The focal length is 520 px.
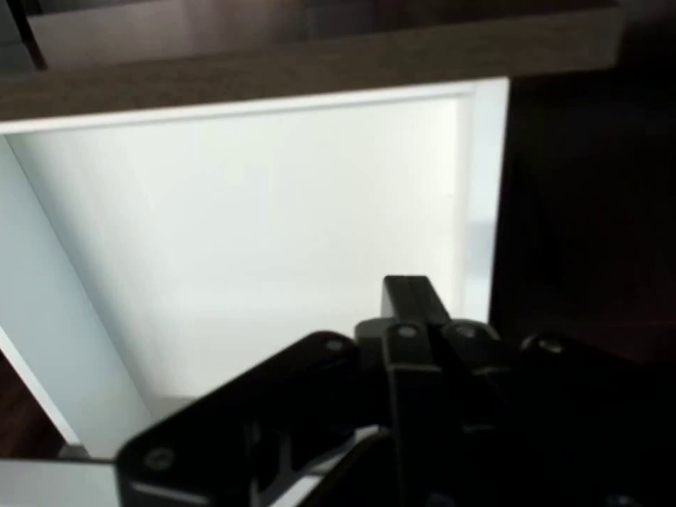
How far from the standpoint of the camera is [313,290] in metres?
0.385

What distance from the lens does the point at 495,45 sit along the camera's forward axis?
16.4cm

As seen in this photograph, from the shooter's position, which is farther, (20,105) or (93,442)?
(93,442)

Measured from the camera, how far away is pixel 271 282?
386 mm

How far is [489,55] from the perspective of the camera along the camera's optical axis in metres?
0.165

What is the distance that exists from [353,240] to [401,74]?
0.626 feet

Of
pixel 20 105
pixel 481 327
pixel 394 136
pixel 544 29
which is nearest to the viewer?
pixel 481 327

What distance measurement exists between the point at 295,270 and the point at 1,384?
0.300 m

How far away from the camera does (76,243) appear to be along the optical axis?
1.263ft

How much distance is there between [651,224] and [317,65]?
1.641 ft

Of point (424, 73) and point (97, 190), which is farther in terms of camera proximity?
point (97, 190)

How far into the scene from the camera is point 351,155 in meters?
0.320

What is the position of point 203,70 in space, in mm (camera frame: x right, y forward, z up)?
(-47, 177, 64)

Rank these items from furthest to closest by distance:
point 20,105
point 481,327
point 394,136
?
point 394,136, point 20,105, point 481,327

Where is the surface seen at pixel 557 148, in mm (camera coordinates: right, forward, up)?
(289, 702, 139)

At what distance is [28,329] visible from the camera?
13.87 inches

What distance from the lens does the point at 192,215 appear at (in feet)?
1.181

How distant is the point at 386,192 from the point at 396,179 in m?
0.011

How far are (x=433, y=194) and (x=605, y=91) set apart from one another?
2.162 ft

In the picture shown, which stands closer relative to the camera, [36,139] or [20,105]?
[20,105]

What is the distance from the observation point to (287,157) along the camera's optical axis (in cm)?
32.6

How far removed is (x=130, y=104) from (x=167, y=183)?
165 millimetres

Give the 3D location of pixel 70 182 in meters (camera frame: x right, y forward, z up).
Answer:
(-0.187, 0.352, 0.049)
